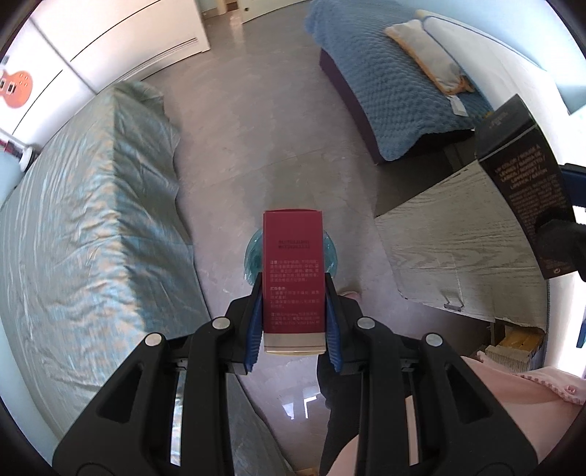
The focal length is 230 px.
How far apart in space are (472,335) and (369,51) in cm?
131.2

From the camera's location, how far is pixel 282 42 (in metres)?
1.005

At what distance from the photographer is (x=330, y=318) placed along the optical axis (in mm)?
85

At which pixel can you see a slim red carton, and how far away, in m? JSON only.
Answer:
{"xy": [293, 271], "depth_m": 0.097}

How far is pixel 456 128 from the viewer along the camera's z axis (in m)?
0.445

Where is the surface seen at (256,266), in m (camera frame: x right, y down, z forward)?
(-0.103, 0.106, 0.620)

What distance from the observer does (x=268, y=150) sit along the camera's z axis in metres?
0.886

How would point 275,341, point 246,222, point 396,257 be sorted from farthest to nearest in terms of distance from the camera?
point 246,222, point 396,257, point 275,341

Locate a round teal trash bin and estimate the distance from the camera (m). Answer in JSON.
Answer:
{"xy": [252, 256], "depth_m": 0.584}

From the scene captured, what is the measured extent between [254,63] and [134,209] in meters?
0.998

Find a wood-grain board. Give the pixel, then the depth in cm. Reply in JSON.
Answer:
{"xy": [462, 253], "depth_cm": 38.3}

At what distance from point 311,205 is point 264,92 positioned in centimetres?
60.8

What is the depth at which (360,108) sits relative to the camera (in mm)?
772

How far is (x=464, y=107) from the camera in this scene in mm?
423

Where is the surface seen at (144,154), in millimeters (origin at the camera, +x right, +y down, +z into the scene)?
(-485, -242, 589)

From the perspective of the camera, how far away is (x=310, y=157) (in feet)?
2.904

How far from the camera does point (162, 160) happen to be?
71.4 cm

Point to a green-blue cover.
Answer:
(84,234)

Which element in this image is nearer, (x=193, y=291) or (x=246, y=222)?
(x=193, y=291)

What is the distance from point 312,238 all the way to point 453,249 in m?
0.464

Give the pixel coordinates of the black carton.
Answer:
(527, 190)

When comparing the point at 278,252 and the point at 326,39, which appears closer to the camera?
the point at 278,252

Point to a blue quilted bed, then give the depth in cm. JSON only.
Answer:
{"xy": [388, 84], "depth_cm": 51.7}
